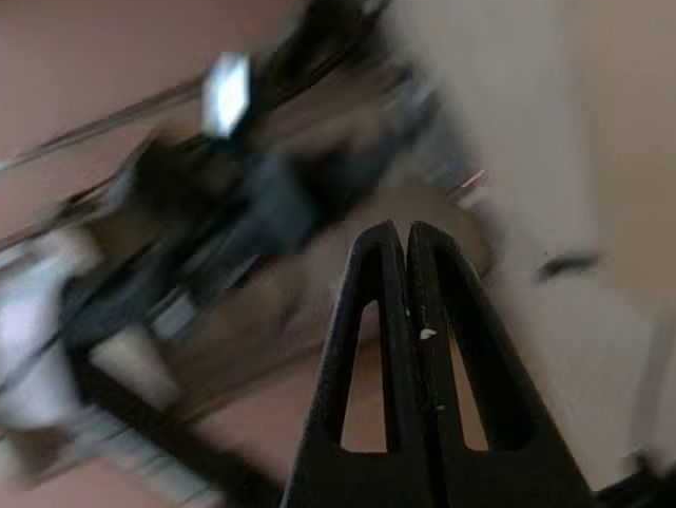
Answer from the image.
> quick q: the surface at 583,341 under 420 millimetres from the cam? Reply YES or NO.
NO
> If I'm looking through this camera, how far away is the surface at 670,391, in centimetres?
83.2 centimetres
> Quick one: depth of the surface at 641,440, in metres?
0.965 metres
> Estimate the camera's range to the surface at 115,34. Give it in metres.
1.379 metres
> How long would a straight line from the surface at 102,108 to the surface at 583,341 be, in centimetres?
105.1 centimetres
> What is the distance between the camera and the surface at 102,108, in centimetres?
143.1 centimetres
